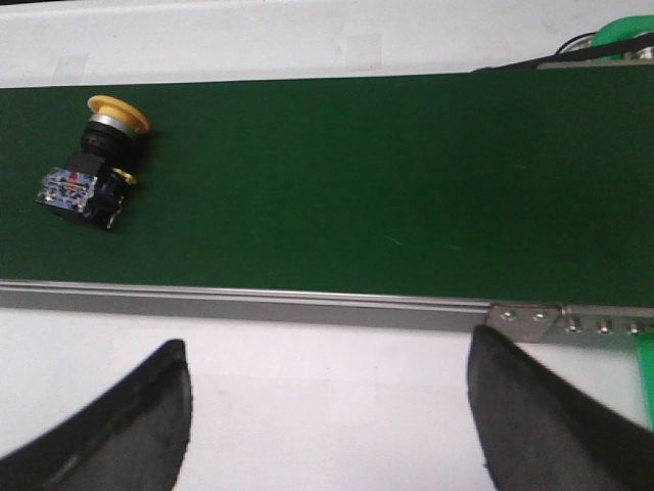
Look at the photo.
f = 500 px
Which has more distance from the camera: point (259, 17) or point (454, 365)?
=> point (259, 17)
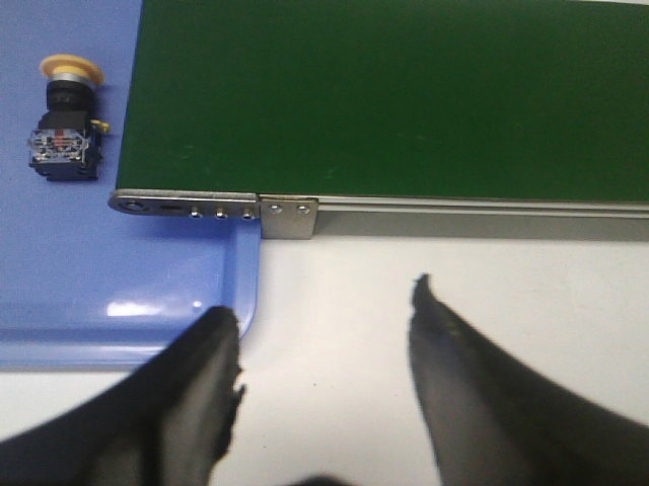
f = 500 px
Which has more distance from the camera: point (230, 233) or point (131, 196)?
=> point (230, 233)
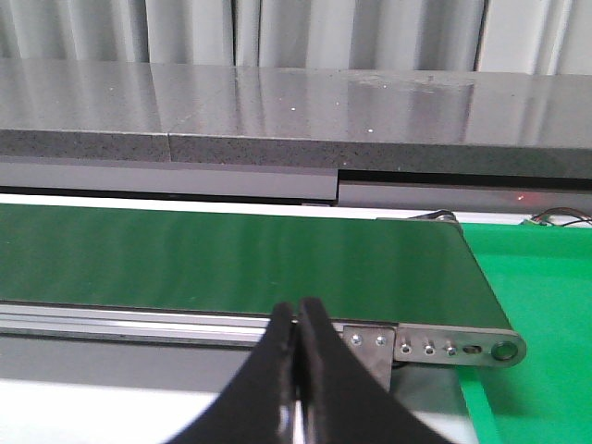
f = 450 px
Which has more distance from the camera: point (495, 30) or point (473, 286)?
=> point (495, 30)
